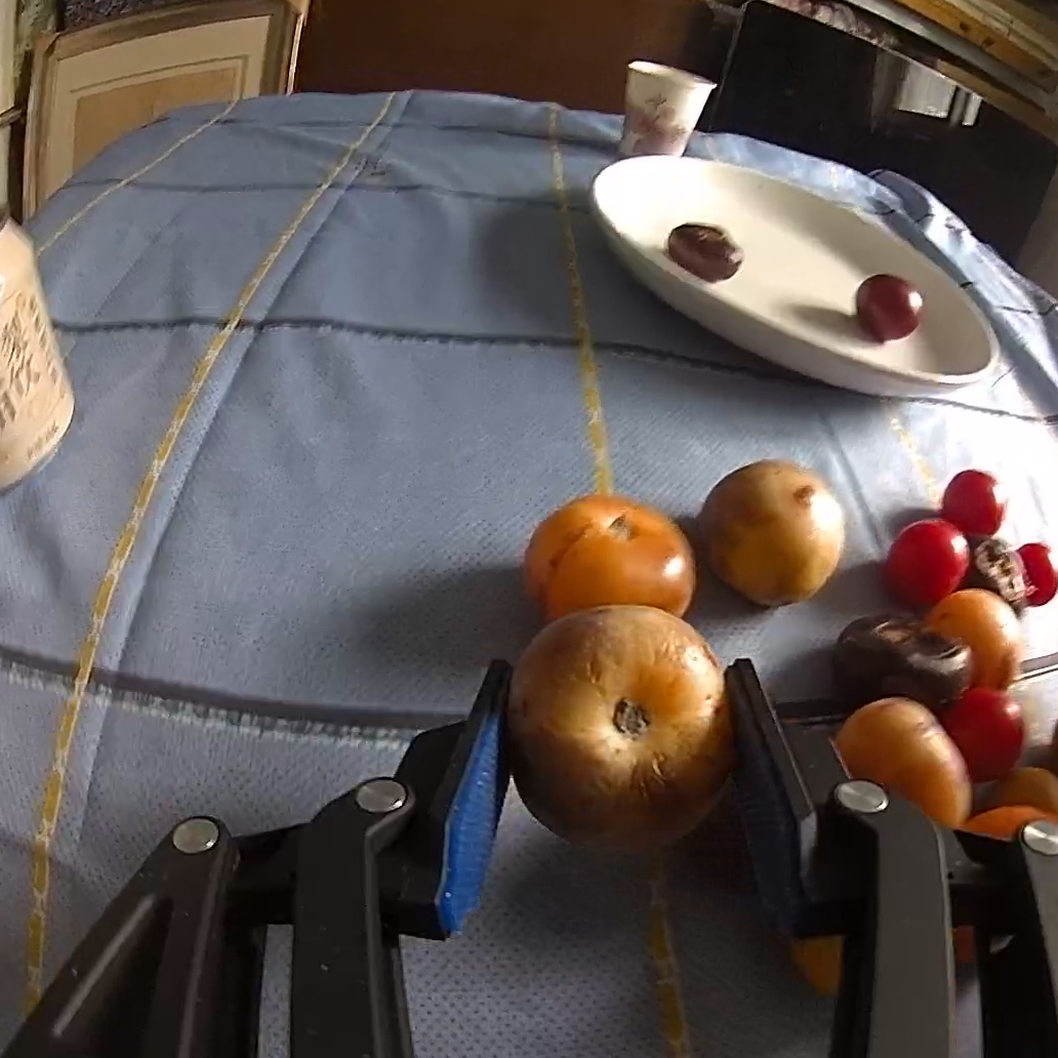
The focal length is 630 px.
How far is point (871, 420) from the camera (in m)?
0.290
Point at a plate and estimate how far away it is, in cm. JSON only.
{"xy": [819, 242], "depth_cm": 41.8}
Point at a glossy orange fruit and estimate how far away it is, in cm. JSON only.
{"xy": [603, 547], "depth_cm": 15.5}
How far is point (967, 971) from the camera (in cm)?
12.1
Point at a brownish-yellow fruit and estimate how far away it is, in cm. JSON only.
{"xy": [619, 733], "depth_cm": 9.9}
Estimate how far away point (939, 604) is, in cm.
19.6
